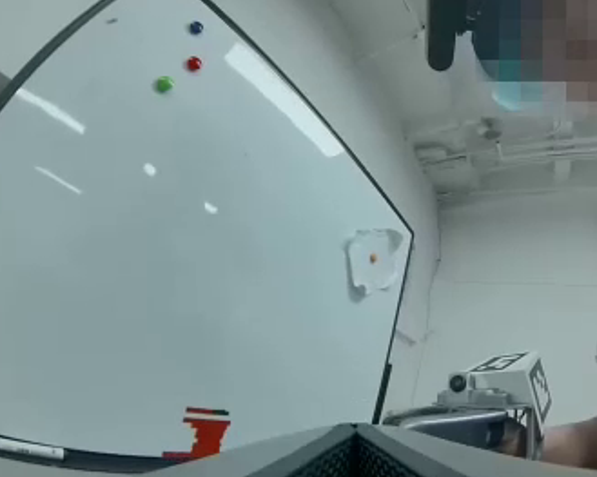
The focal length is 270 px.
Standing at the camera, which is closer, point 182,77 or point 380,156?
point 182,77

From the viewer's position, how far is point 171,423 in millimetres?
414

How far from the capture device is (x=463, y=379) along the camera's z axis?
0.685 ft

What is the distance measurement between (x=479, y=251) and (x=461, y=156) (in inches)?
34.94

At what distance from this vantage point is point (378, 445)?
0.08 meters

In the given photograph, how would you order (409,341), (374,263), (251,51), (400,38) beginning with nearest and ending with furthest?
(251,51)
(374,263)
(400,38)
(409,341)

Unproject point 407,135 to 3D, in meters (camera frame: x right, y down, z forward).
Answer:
(0.899, -0.919, 2.214)

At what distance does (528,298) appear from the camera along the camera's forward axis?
5.508 ft

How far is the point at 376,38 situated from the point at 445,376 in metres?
2.57

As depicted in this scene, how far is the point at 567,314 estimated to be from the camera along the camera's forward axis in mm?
1413

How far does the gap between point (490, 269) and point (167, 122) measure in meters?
2.50

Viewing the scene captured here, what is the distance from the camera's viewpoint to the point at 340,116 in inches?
61.98

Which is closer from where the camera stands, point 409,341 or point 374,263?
point 374,263

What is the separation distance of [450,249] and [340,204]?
2.10 meters

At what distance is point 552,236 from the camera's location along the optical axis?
1.78 m

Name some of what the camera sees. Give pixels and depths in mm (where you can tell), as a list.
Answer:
- slim white whiteboard marker [29,450]
- large white black-framed whiteboard [131,278]: 424 mm
- red block [207,432]: 451 mm

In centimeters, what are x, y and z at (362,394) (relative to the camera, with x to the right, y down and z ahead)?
(19.4, 50.6, 77.8)

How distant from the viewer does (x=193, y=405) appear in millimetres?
447
